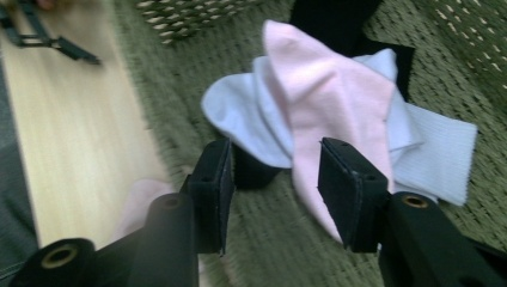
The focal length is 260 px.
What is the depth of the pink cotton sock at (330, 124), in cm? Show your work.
True size: about 6.7 cm
Opposite edges: (293, 133), (388, 111)
Apparent size = sqrt((388 - 293)^2 + (133 - 111)^2) = 98 px
Distance from the camera = focal length * true size / apparent size = 260 * 6.7 / 98 = 17.8 cm
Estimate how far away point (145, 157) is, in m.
0.255
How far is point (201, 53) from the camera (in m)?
0.265
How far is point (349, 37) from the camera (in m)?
0.222
